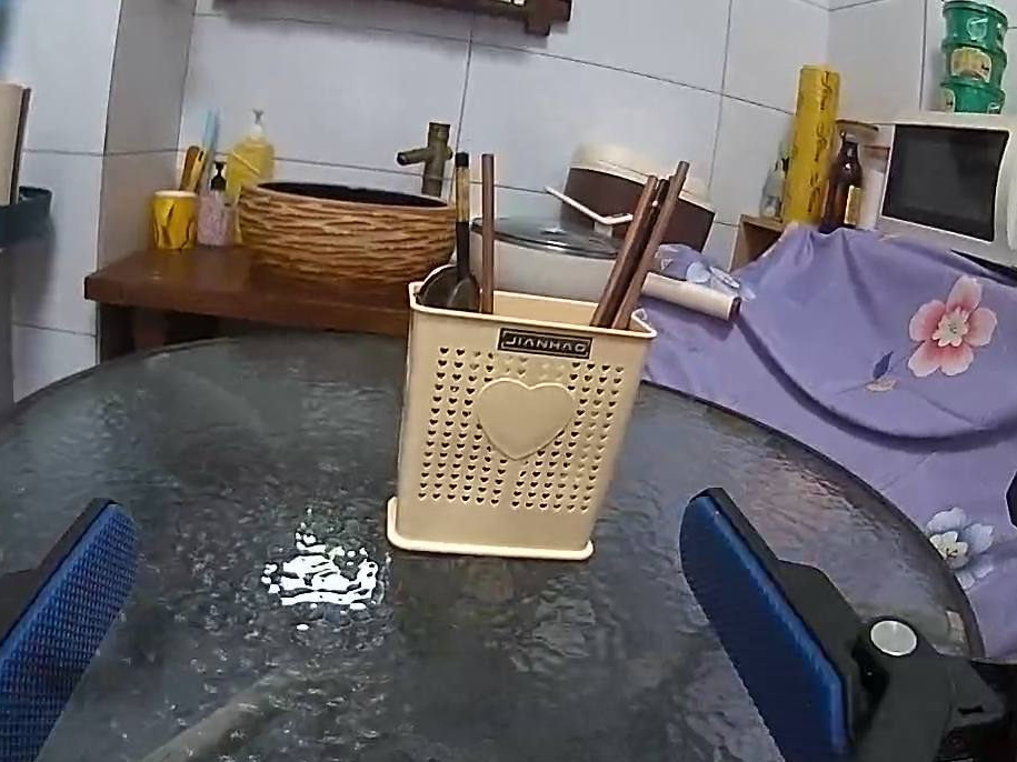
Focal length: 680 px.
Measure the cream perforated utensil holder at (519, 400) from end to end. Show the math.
Actual size ≈ 16.7 cm
Endpoints: (506, 555), (533, 296)
Apparent size = √((533 − 506)² + (555 − 296)²) = 260 px
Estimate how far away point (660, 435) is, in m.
0.637
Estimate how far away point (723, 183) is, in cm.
145.4
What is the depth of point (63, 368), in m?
1.061
